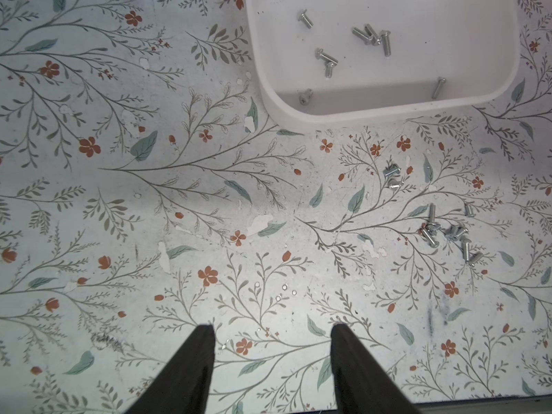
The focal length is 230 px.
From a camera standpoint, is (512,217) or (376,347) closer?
(376,347)

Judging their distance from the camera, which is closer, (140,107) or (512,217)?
(140,107)

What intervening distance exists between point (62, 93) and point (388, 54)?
13.25 inches

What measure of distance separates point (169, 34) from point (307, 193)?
0.208 meters

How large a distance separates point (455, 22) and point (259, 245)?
0.331m

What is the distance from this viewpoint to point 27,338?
217 mm

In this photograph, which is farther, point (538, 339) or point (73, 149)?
point (538, 339)

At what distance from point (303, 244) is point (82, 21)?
0.301 metres

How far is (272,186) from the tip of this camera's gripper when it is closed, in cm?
16.7

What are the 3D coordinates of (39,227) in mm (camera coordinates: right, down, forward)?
(-222, 18, 219)

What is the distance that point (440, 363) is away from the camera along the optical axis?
26.7cm

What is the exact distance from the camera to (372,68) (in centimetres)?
25.8

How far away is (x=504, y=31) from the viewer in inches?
8.66

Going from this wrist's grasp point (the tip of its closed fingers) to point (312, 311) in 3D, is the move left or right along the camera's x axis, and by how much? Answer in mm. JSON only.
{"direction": "right", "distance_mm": 38}

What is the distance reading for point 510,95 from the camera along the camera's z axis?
0.926ft

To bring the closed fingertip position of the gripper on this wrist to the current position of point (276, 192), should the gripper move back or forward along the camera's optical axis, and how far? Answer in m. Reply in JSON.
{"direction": "forward", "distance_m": 0.152}

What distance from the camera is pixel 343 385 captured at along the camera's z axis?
80mm

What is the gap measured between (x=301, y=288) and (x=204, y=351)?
0.603ft

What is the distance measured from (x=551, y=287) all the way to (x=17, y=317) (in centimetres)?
58.4

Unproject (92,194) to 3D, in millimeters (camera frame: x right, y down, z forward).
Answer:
(-177, -12, 225)

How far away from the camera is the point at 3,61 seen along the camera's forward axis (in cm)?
21.7

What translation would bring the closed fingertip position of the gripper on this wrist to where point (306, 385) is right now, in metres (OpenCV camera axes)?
(0.032, 0.130, 0.154)

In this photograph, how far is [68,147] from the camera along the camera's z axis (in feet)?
0.732

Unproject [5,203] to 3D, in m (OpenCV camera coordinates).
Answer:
(-0.250, -0.004, 0.216)

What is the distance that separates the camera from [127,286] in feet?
0.748
